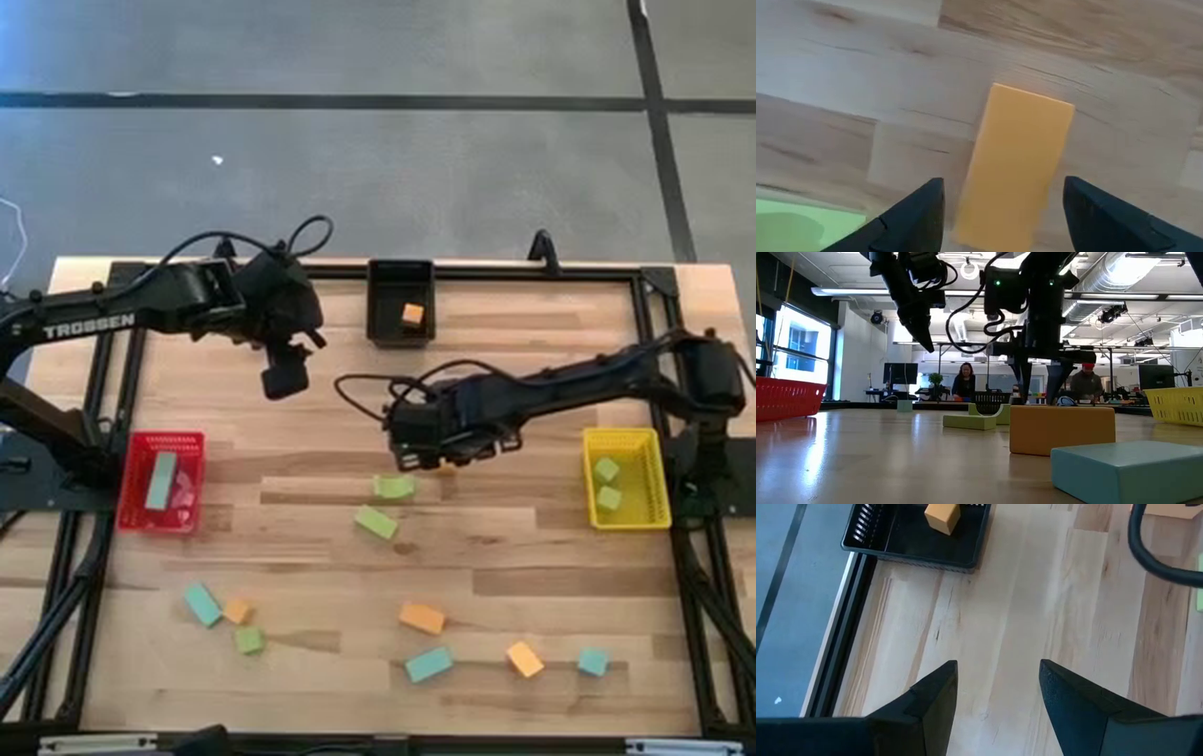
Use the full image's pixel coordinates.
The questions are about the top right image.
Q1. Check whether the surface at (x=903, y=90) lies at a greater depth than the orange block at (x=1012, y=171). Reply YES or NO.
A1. YES

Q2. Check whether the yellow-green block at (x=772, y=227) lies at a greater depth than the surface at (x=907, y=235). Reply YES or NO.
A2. YES

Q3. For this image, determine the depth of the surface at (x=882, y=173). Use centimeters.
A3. roughly 14.2 centimeters

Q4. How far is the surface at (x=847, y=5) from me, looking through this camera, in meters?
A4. roughly 0.133 meters

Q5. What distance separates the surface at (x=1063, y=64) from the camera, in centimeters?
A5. roughly 13.4 centimeters

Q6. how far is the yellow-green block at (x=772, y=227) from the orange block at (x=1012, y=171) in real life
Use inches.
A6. roughly 4.2 inches

